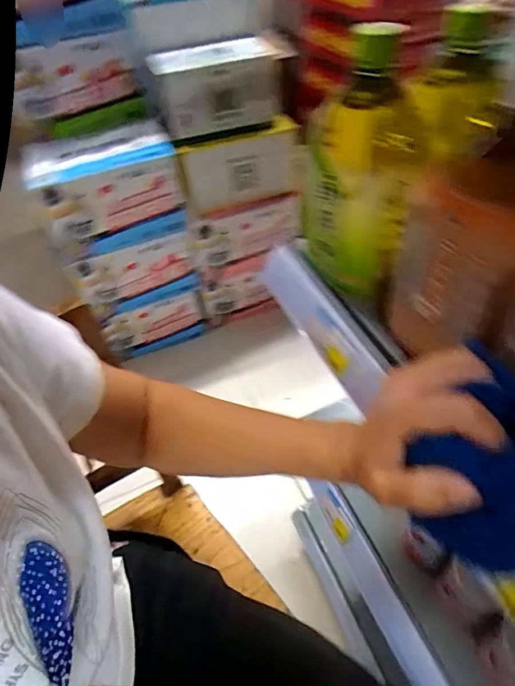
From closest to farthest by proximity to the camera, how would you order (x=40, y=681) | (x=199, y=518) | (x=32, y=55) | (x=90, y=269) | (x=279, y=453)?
(x=40, y=681) → (x=279, y=453) → (x=199, y=518) → (x=32, y=55) → (x=90, y=269)

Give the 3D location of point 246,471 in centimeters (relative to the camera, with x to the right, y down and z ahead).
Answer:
(-0.9, 10.7, 36.1)

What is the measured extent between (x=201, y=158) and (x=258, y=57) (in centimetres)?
29.0

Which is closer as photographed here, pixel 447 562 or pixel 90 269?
pixel 447 562

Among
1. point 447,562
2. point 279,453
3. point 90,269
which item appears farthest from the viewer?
point 90,269

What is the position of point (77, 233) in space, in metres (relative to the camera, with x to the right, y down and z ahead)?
(-0.492, -0.300, 1.187)

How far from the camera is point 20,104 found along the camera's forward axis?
109.5 cm

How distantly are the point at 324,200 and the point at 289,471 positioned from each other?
22.0cm

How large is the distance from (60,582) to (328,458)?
19.2cm

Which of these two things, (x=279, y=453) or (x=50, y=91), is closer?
(x=279, y=453)

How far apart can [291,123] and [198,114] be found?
26.6 cm

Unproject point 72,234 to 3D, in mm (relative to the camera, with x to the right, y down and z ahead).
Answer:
(-506, -296, 1186)

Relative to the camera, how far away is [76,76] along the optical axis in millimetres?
1070

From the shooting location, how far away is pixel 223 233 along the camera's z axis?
4.468ft

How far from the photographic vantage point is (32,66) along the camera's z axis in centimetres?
104.8

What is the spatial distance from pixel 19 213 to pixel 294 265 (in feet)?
3.251

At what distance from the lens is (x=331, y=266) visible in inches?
15.94

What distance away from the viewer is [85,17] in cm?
100.3

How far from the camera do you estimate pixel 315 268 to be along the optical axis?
1.376 ft

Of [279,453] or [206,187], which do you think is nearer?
[279,453]

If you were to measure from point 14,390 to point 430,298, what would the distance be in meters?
0.272

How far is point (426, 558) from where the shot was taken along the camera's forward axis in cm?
53.4

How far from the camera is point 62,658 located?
0.878 feet
